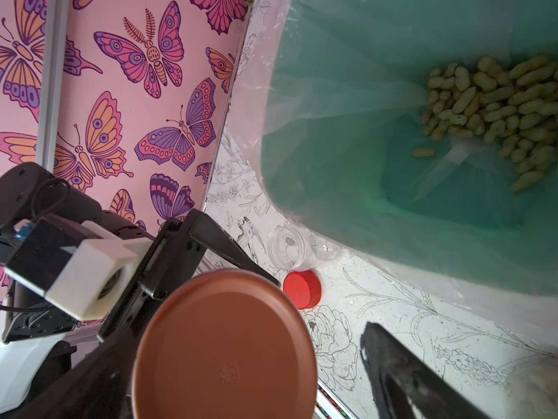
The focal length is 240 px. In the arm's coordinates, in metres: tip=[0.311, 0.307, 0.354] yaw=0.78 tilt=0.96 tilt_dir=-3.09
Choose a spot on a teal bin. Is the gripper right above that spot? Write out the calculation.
Teal bin: pixel (436, 215)
Going straight down, the gripper lands at: (278, 327)
Offset right in the picture ≈ 0.016 m
Offset up in the picture ≈ 0.064 m
Picture right, in the arm's axes = (cos(yaw), sin(yaw)) = (cos(0.78), sin(0.78)) = (0.711, 0.703)
Picture up, in the arm's axes = (-sin(yaw), cos(yaw)) = (-0.703, 0.711)
Move = offset right × picture right + offset up × picture up = 0.016 × (0.711, 0.703) + 0.064 × (-0.703, 0.711) = (-0.034, 0.057) m
Target = tip + move = (0.311, 0.307) + (-0.034, 0.057) = (0.277, 0.364) m
Distance to move = √((-0.034)² + 0.057²) = 0.066 m
Lined up (within 0.02 m)? 0.066 ≥ 0.02, so no
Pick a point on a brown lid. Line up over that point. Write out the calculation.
Brown lid: pixel (226, 361)
Going straight down, the gripper lands at: (278, 327)
Offset right in the picture ≈ -0.015 m
Offset up in the picture ≈ -0.012 m
Picture right, in the arm's axes = (cos(yaw), sin(yaw)) = (cos(0.78), sin(0.78)) = (0.711, 0.703)
Picture up, in the arm's axes = (-sin(yaw), cos(yaw)) = (-0.703, 0.711)
Move = offset right × picture right + offset up × picture up = -0.015 × (0.711, 0.703) + (-0.012) × (-0.703, 0.711) = (-0.002, -0.019) m
Target = tip + move = (0.311, 0.307) + (-0.002, -0.019) = (0.309, 0.288) m
Distance to move = √((-0.002)² + (-0.019)²) = 0.019 m
Lined up to begin with (within 0.02 m)? 0.019 < 0.02, so yes
